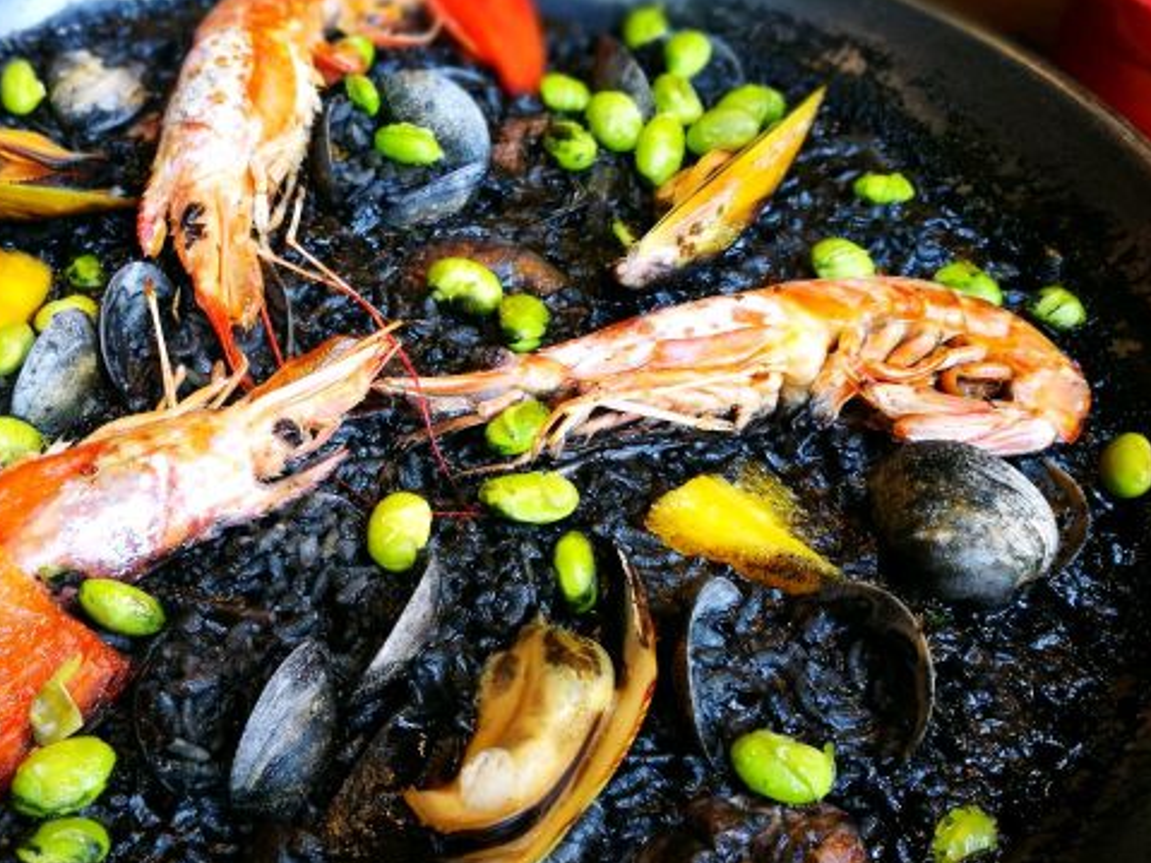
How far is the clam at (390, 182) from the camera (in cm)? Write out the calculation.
Edges: (312, 150), (492, 150)
Actual span ≈ 4.0 cm
Span in pixels = 492 - 312 = 180 px
Focal length ≈ 1310 px
Distance from the camera = focal length * actual span / span in pixels = 1310 * 4.0 / 180 = 29.1 cm
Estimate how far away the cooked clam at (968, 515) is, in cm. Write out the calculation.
Edges: (873, 525), (1062, 525)
Actual span ≈ 3.4 cm
Span in pixels = 1062 - 873 = 189 px
Distance from the camera = focal length * actual span / span in pixels = 1310 * 3.4 / 189 = 23.6 cm
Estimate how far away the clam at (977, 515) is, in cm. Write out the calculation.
Edges: (873, 522), (1060, 523)
Actual span ≈ 3.4 cm
Span in pixels = sqrt((1060 - 873)^2 + (523 - 522)^2) = 187 px
Distance from the camera = focal length * actual span / span in pixels = 1310 * 3.4 / 187 = 23.8 cm
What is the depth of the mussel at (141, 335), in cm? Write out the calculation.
Edges: (109, 278), (160, 401)
Actual span ≈ 2.8 cm
Span in pixels = sqrt((160 - 109)^2 + (401 - 278)^2) = 133 px
Distance from the camera = focal length * actual span / span in pixels = 1310 * 2.8 / 133 = 27.6 cm
